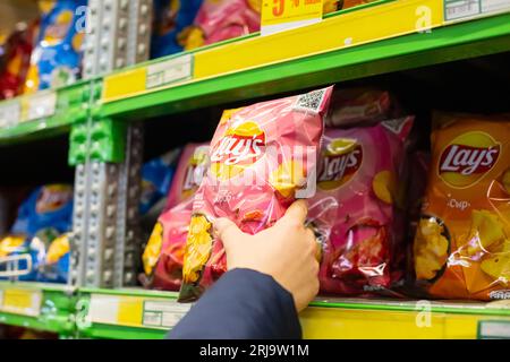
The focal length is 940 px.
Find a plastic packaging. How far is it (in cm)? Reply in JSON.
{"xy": [252, 178], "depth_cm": 111.2}
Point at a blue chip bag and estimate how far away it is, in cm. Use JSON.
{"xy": [156, 180], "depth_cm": 160.0}
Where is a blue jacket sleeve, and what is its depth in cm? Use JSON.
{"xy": [241, 310], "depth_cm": 95.4}
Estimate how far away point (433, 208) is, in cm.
118.9
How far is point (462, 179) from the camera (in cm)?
117.3
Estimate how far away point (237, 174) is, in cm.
112.6
